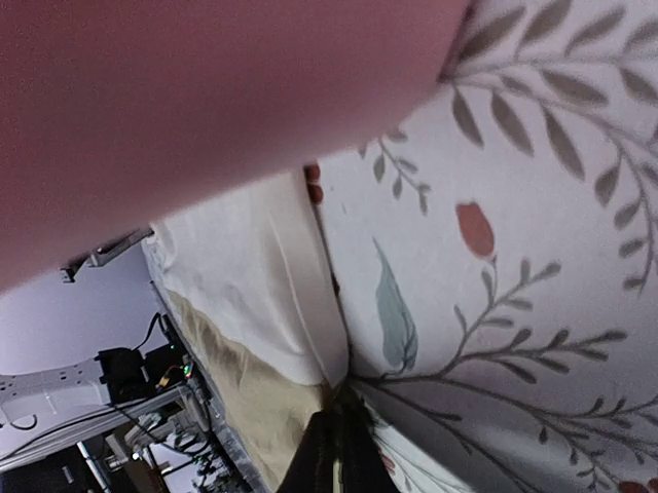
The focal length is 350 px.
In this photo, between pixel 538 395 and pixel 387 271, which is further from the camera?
pixel 387 271

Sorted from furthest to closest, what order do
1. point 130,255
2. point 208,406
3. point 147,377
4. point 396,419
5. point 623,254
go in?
point 130,255, point 208,406, point 147,377, point 396,419, point 623,254

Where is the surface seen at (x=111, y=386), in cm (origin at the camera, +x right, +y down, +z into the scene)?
(-33.2, 21.5, 43.0)

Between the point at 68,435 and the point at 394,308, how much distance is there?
0.941m

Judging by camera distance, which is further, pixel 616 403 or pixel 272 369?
pixel 272 369

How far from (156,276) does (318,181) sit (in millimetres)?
502

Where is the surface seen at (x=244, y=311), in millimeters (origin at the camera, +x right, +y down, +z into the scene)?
(-30, 24, 119)

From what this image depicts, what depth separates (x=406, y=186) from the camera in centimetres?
6.1

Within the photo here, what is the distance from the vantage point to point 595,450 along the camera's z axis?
4.2 centimetres

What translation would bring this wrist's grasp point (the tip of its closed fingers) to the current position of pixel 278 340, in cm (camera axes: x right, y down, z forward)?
(-1.7, -2.4, 0.7)

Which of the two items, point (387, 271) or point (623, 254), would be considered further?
point (387, 271)

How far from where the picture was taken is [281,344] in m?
0.099

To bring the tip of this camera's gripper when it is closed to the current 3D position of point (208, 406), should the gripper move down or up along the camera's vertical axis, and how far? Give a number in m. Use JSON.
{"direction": "down", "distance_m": 0.235}

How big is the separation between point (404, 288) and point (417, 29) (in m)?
0.048

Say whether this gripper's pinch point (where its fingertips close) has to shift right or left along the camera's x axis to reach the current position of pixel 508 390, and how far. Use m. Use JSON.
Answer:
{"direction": "right", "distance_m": 0.032}

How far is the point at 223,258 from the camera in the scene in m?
0.147

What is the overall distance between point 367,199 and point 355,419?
0.184 feet

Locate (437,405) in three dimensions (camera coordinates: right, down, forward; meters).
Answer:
(0.025, 0.037, 0.073)

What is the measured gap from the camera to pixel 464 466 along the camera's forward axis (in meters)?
0.072

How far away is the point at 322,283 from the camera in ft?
0.298

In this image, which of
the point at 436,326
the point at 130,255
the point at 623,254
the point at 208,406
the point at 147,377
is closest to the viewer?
the point at 623,254

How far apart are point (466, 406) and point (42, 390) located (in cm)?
56.2

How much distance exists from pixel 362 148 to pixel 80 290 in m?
0.744

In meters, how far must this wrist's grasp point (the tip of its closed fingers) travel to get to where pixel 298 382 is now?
0.016

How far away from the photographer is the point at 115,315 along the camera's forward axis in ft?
2.138

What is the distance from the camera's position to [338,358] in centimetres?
9.4

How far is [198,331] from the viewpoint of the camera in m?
0.199
